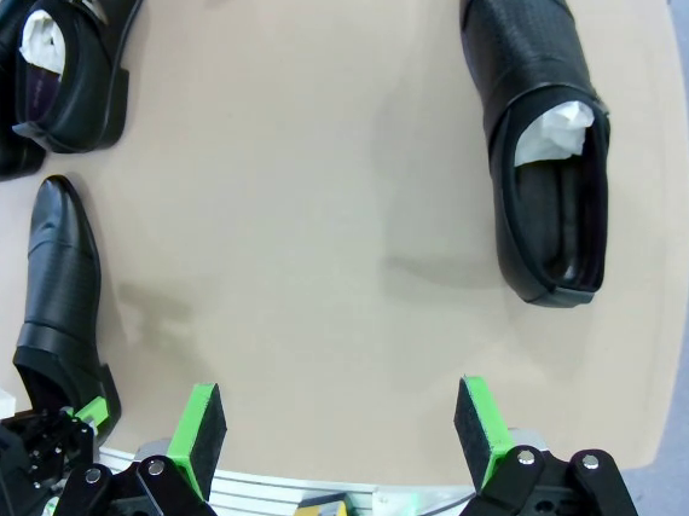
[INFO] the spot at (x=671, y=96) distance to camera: 26.5 centimeters
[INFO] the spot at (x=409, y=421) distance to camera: 35.4 centimeters
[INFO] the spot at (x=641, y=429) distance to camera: 31.6 centimeters
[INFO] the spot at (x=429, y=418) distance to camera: 35.0 centimeters
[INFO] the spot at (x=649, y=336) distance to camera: 30.2 centimeters
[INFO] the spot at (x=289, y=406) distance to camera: 37.3 centimeters
